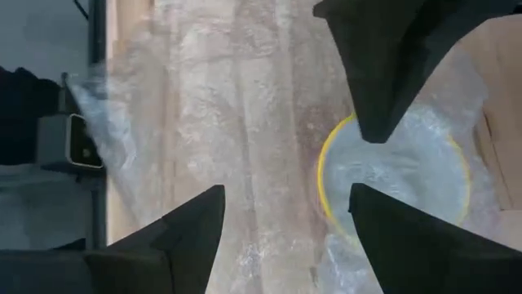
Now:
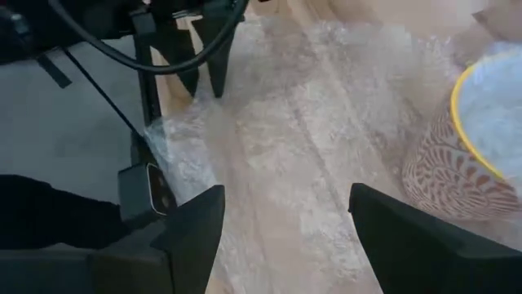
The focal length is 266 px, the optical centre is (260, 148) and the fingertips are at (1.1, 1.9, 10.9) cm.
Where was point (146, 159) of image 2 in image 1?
[70, 109]
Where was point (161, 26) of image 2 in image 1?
out of view
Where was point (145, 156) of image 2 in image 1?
[70, 105]
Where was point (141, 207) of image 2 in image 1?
[57, 157]
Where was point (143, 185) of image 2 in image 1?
[63, 135]
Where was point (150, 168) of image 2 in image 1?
[73, 119]
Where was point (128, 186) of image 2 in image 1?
[47, 134]
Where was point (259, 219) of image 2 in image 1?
[176, 190]
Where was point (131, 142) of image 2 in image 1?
[61, 86]
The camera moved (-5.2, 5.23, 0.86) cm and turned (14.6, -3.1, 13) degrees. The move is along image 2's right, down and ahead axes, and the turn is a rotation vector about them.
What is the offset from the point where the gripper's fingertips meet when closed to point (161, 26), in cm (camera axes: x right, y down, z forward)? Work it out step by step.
Match in image 1: out of view, so can't triangulate
Estimated depth: about 24.6 cm
Right of the camera: about -9.3 cm
Down from the camera: about -11.4 cm
Offset = (right, down, depth) - fingertips = (-9.3, -11.4, 24.6) - (1.1, 1.9, 10.9) = (-10.4, -13.3, 13.7) cm
Is that point where the fingertips would close? no
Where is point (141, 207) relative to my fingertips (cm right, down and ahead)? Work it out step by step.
Match in image 1: (57, 157)
Lens distortion: small
With the camera's turn undone = (57, 157) rotated by (-14.6, 3.1, -13) degrees = (82, 271)
Shift in y = 271 - 207 = 64 px
Pixels from centre = 271 - 148 = 123 px
Depth = (focal length * move down - pixels from centre * move ahead) / shift = (266 * 5.23 - 123 * 0.86) / 64 = (1391.18 - 105.78) / 64 = 1285.4 / 64 = 20.1 cm
Right of the camera = (x - centre x) * depth / focal length = (141 - 260) * 20.1 / 266 = -9.0 cm
Down from the camera = (y - centre y) * depth / focal length = (207 - 148) * 20.1 / 266 = 4.5 cm
Offset = (right, down, depth) - fingertips = (-9.0, 4.5, 20.1) - (1.1, 1.9, 10.9) = (-10.1, 2.6, 9.2) cm
Is that point where the fingertips would close? no
